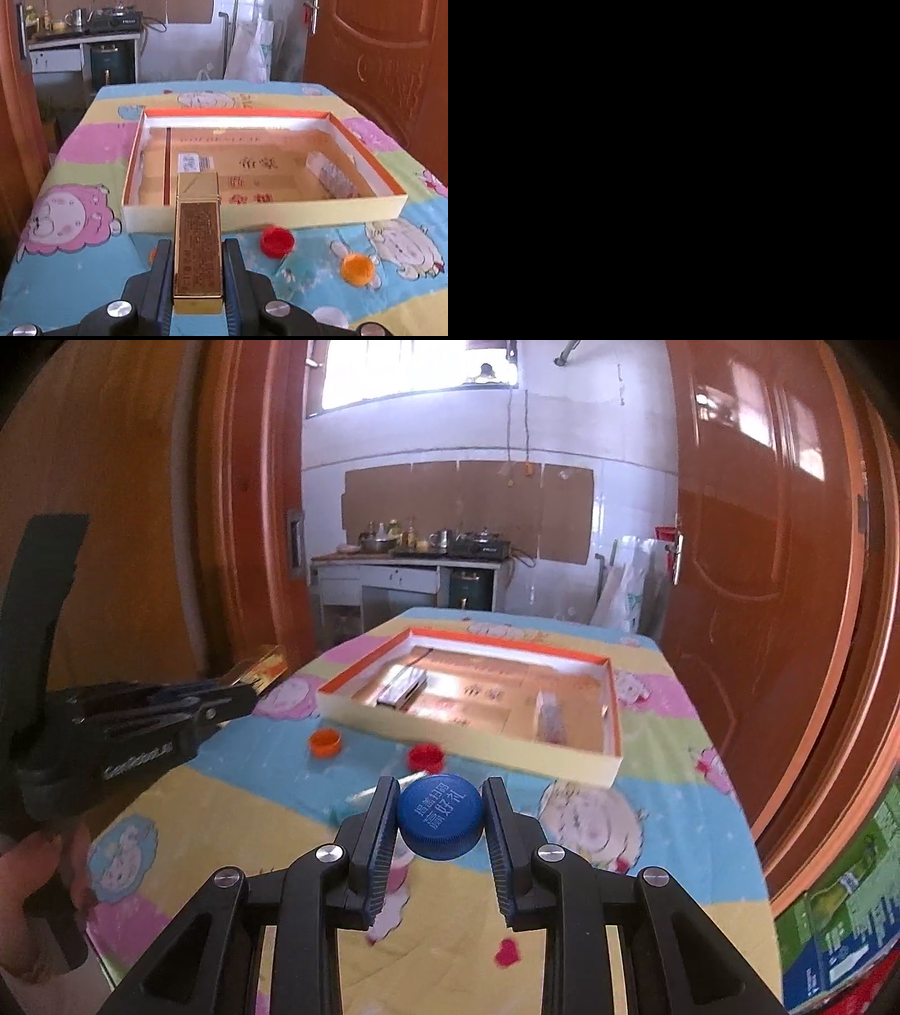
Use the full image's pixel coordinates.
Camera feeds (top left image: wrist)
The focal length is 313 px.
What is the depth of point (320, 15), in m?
1.035
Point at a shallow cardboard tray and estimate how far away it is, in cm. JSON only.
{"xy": [254, 215], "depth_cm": 27.7}
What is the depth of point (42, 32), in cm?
169.4
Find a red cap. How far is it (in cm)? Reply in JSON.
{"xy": [276, 239], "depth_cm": 27.0}
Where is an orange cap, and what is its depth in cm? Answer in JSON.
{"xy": [356, 268], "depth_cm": 23.3}
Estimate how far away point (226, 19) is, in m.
2.080
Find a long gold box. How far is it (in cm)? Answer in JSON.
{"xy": [197, 245], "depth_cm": 11.5}
